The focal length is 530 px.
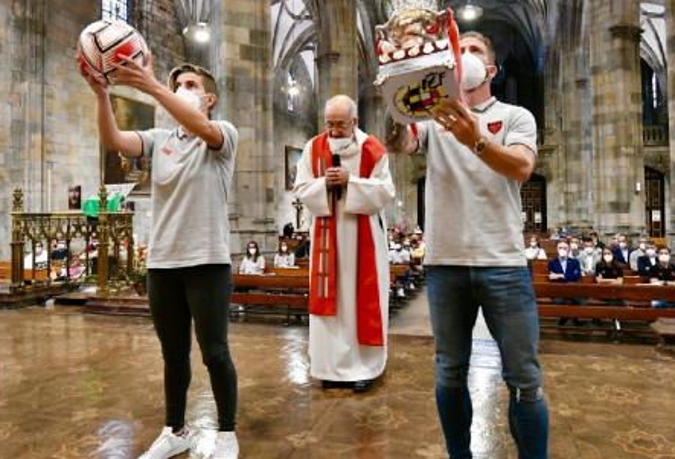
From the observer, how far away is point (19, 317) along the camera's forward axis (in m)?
6.03

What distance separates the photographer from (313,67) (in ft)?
111

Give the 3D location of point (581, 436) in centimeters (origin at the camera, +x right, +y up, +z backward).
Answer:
(125, -107, -280)

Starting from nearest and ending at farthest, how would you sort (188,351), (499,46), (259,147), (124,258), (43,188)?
(188,351) → (124,258) → (259,147) → (43,188) → (499,46)

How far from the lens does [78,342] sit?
15.9ft

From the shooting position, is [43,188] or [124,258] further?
[43,188]

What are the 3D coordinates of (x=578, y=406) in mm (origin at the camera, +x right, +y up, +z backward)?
(1432, -1060, -3266)

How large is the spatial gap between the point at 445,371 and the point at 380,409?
134 centimetres

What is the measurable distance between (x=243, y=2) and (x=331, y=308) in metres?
9.25

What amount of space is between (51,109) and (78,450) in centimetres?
1448

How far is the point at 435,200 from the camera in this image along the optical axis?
2.03 metres

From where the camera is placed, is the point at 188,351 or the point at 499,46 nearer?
the point at 188,351

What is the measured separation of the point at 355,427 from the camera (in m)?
2.92

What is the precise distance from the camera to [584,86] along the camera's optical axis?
70.2 feet

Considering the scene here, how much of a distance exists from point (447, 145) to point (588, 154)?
18.7 metres

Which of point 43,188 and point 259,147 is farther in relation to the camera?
point 43,188

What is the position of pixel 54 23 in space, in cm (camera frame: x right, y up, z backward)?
(-819, 594, -1472)

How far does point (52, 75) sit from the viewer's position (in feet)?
47.9

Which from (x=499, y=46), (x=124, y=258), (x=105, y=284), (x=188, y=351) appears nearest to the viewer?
(x=188, y=351)

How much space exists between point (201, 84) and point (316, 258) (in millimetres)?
1656

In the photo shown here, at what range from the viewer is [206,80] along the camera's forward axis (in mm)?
2451

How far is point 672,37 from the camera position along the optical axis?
29.7 ft

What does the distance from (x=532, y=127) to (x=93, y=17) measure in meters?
17.6
